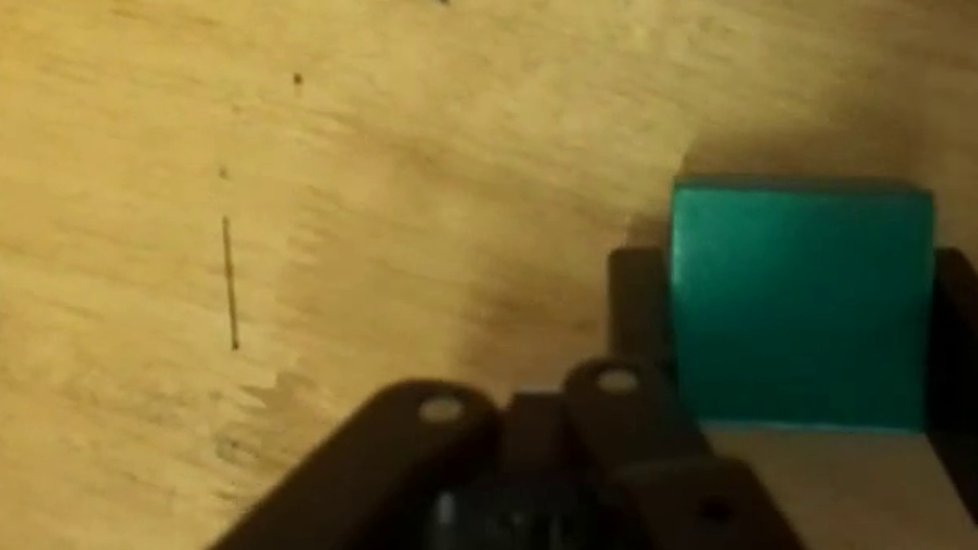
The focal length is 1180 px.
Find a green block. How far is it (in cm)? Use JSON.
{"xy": [804, 262], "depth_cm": 15.3}
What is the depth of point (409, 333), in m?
0.194
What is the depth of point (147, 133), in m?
0.197
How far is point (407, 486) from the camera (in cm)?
10.6
